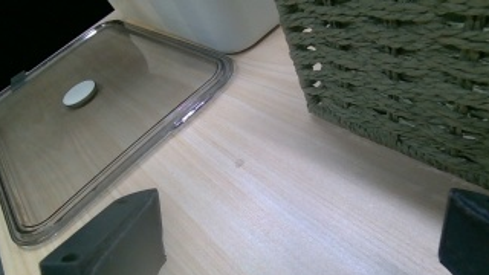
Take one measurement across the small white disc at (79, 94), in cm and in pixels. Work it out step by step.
True span ≈ 3.4 cm
Opposite edges: (68, 106), (93, 81)
Span in pixels = √((93 − 68)² + (106 − 81)²) = 35 px
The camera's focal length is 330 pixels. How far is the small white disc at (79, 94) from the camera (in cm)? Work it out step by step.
Depth = focal length × true span / span in pixels = 330 × 3.4 / 35 = 32.1 cm
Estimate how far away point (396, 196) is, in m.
0.151
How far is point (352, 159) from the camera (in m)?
0.171
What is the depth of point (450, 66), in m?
0.111
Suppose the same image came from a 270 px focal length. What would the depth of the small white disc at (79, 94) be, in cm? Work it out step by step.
Depth = focal length × true span / span in pixels = 270 × 3.4 / 35 = 26.2 cm
